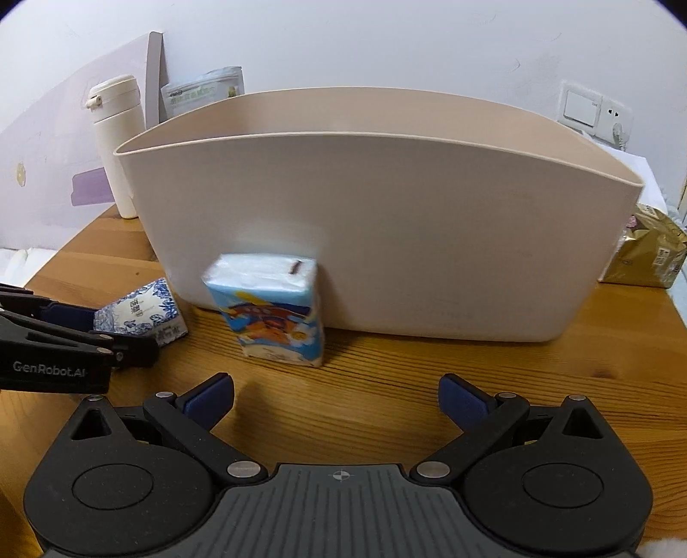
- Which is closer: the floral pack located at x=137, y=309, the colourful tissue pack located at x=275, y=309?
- the colourful tissue pack
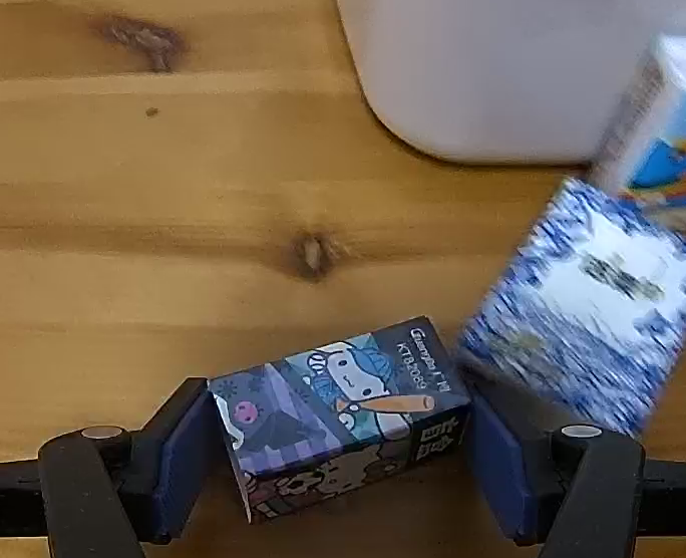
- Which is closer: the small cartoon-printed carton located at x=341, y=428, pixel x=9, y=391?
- the small cartoon-printed carton located at x=341, y=428
